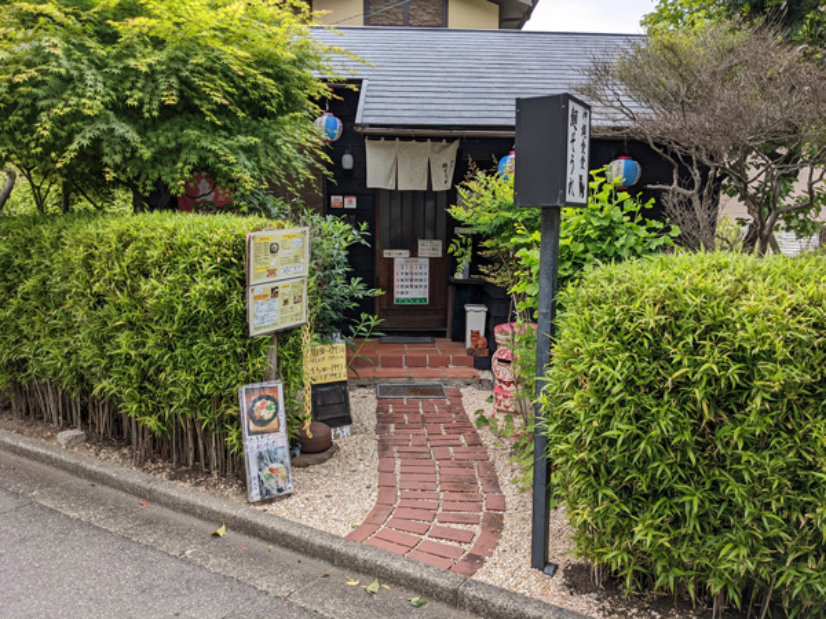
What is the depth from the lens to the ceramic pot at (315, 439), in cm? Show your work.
Opposite edges: (297, 436), (332, 436)
Real size across the line of sight ≈ 27.4 cm
Size in pixels = 332 - 297 = 35 px
Focal length ≈ 590 px
Depth = focal length · real size / size in pixels = 590 · 27.4 / 35 = 461.9 cm
